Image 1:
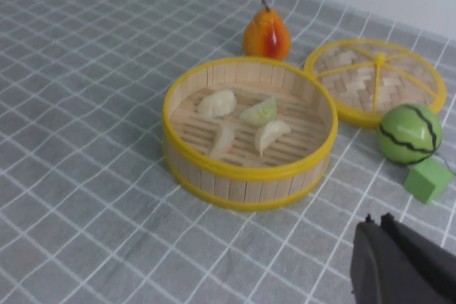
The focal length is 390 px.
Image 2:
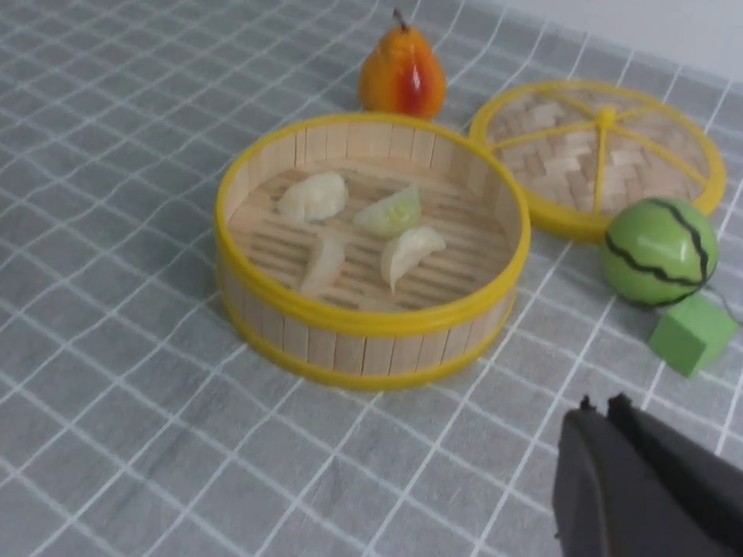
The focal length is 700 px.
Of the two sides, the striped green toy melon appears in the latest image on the right.
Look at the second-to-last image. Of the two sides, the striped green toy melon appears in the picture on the right.
